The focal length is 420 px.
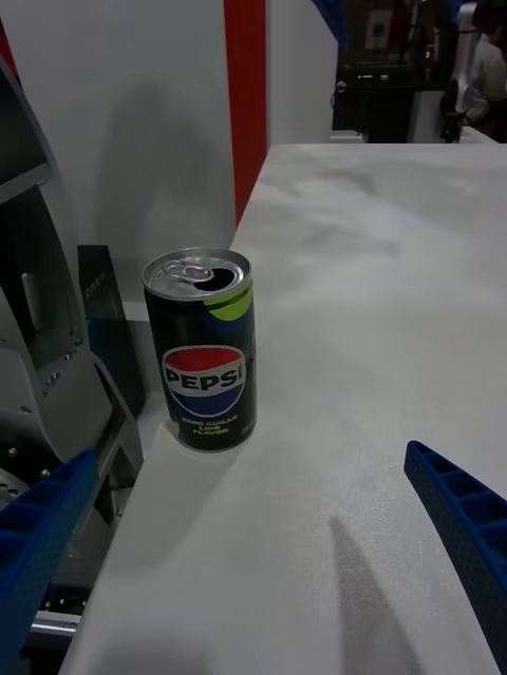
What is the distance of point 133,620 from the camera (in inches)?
6.34

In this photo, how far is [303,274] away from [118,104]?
32.61 inches

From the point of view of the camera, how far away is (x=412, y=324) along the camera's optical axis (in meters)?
0.334

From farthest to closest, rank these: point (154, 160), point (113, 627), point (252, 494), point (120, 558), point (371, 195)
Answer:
point (154, 160) → point (371, 195) → point (252, 494) → point (120, 558) → point (113, 627)

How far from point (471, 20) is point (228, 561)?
249.0 centimetres

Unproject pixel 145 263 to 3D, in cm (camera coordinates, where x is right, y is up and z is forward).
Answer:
(-29.6, 22.1, 118.5)

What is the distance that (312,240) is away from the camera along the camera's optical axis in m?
0.469

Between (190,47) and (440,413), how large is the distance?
37.65 inches

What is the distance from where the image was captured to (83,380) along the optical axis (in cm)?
41.6

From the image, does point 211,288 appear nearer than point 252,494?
Yes

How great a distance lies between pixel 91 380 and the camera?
0.431 meters

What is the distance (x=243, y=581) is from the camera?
0.174 m

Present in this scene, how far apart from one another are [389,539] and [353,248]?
0.329 m

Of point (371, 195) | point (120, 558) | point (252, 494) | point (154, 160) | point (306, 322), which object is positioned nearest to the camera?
point (120, 558)

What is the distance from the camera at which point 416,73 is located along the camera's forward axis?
89.15 inches

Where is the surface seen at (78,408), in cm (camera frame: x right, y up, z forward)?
(-16.8, -6.7, 40.9)

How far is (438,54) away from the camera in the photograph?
214.4 cm

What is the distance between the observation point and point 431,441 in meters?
0.237

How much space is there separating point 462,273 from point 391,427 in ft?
0.761

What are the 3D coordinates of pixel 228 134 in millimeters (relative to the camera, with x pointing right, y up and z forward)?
(-48, 486, 971)

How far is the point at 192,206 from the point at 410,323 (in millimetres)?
858

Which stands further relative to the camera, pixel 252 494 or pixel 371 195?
pixel 371 195

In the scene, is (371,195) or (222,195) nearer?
(371,195)
